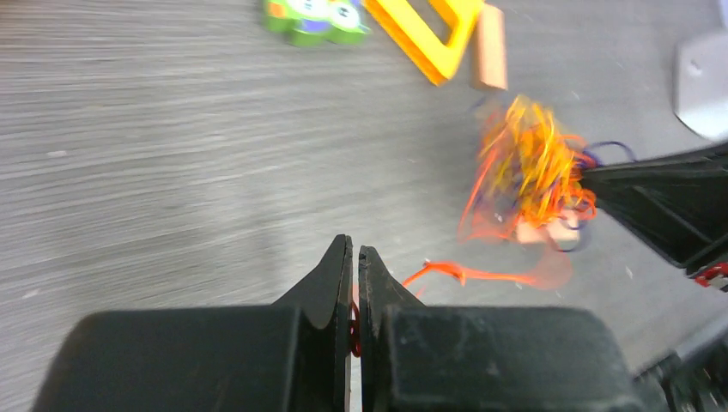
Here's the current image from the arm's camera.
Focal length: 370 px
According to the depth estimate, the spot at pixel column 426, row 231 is 11.3 inches from the camera.
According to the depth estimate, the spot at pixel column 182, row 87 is 8.8 inches from the camera.
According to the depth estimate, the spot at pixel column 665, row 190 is 8.6 inches from the camera.
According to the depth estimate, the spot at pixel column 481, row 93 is 12.9 inches from the camera.
